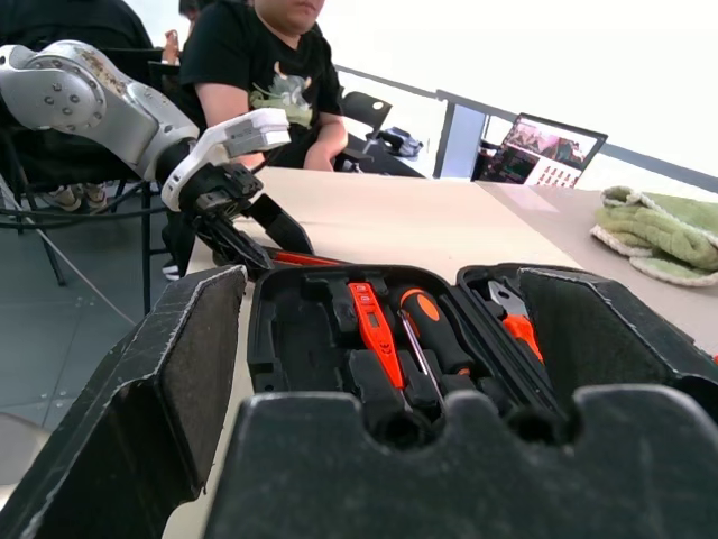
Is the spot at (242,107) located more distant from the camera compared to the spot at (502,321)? Yes.
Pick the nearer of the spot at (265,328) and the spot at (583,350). It's the spot at (583,350).
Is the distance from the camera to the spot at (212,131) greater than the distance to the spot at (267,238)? No.
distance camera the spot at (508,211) The camera is 615mm from the spot at (508,211).
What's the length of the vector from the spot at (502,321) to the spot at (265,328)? Approximately 160mm.
